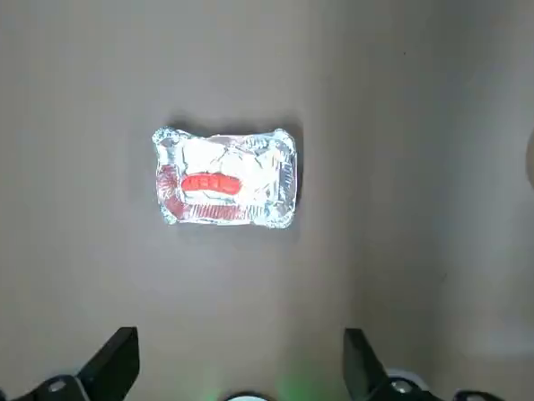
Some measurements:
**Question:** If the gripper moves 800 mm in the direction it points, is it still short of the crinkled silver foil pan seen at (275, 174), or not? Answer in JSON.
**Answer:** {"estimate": false}

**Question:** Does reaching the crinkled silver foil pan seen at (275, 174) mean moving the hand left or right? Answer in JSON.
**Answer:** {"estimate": "right"}

